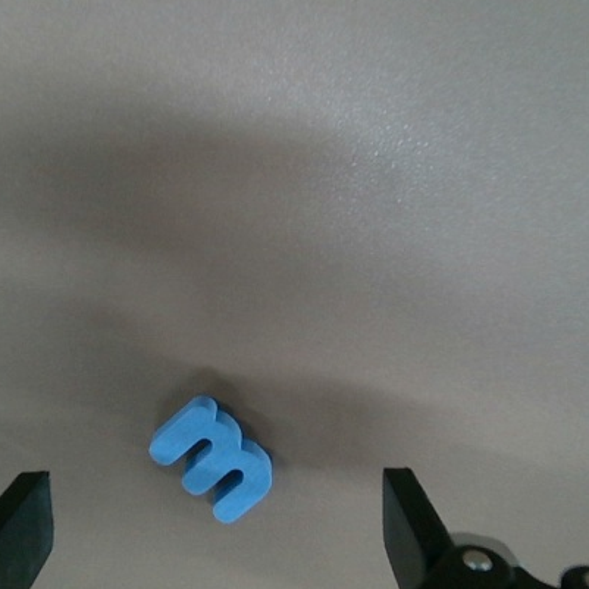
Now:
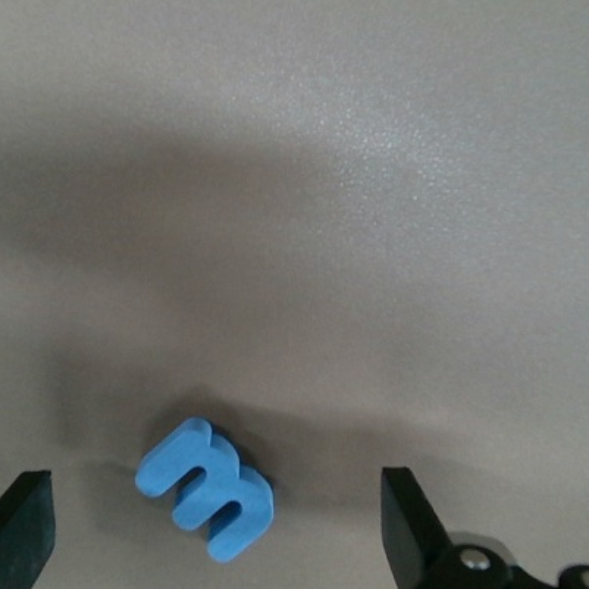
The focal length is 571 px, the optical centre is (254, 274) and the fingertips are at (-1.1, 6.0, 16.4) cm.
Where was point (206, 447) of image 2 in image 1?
[212, 421]
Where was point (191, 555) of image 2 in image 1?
[199, 516]
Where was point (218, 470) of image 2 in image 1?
[222, 442]
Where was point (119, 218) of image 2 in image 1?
[134, 203]
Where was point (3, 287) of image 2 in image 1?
[28, 266]
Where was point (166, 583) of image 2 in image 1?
[177, 541]
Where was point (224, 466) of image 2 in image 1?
[228, 438]
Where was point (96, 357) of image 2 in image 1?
[113, 336]
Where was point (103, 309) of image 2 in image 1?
[119, 290]
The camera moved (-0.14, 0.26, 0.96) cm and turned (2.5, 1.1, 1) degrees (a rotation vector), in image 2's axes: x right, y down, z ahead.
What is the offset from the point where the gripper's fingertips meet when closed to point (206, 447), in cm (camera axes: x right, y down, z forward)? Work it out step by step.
Same point in image 1: (212, 421)
Lens distortion: small
Corrected for the turn = (212, 421) rotated by (-2.5, -1.1, -1) degrees = (203, 449)
Parallax in x = 203 - 206 = -3 px, too small to triangulate
Depth ≈ 14.9 cm
Right of the camera = (x - centre x) · depth / focal length = (206 - 254) · 14.9 / 571 = -1.3 cm
Down from the camera = (y - centre y) · depth / focal length = (447 - 274) · 14.9 / 571 = 4.5 cm
From the fingertips = (right, down, depth) - fingertips = (-1.3, 4.5, 14.9) - (-1.1, 6.0, 16.4) = (-0.2, -1.5, -1.5) cm
Would the fingertips close on that exact spot? maybe
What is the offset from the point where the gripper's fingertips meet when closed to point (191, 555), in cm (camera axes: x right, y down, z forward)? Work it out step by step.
Same point in image 1: (199, 516)
Lens distortion: small
Corrected for the turn = (199, 516) rotated by (-2.5, -1.1, -1) degrees = (191, 548)
Parallax in y = 548 - 555 = -7 px, too small to triangulate
Depth ≈ 16.2 cm
Right of the camera = (x - centre x) · depth / focal length = (191 - 254) · 16.2 / 571 = -1.8 cm
Down from the camera = (y - centre y) · depth / focal length = (555 - 274) · 16.2 / 571 = 8.0 cm
From the fingertips = (right, down, depth) - fingertips = (-1.8, 8.0, 16.2) - (-1.1, 6.0, 16.4) = (-0.7, 2.0, -0.2) cm
Would the fingertips close on that exact spot? no
